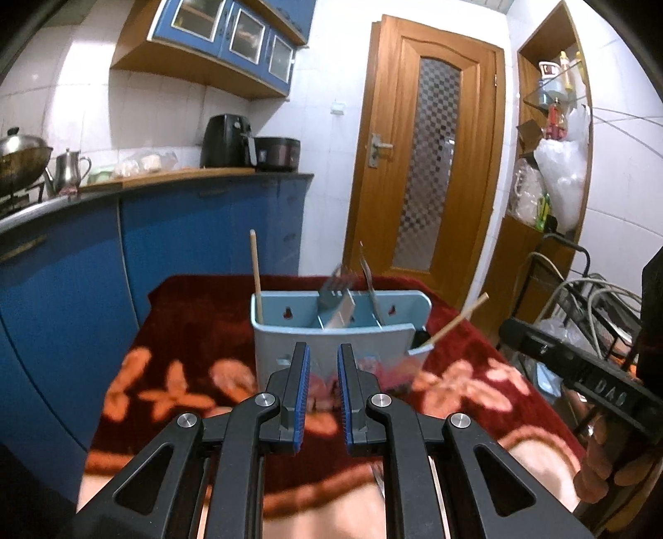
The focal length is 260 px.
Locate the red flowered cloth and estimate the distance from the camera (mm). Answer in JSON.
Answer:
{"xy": [182, 332], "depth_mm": 328}

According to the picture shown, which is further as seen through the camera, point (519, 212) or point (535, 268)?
point (519, 212)

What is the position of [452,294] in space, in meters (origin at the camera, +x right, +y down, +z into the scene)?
(0.814, 0.071, 1.505)

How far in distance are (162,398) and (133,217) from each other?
1.615 feet

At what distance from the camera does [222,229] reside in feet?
2.894

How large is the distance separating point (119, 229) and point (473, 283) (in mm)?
1761

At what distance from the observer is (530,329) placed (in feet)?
0.410

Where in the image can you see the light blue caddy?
[334, 343]

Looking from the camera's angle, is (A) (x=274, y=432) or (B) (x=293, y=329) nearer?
(A) (x=274, y=432)

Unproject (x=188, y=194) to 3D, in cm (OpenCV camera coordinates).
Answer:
(-41.6, -27.0, 66.2)

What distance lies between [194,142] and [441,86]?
139.1 centimetres

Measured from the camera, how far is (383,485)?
6.69 inches

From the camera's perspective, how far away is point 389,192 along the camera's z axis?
1.272 m

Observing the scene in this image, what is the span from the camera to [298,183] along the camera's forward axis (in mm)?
1401

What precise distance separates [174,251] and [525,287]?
0.996m

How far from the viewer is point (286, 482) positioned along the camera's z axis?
16.9 cm

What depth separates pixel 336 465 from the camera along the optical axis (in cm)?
19.1

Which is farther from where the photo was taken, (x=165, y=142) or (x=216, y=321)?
(x=165, y=142)

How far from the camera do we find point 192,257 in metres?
0.758
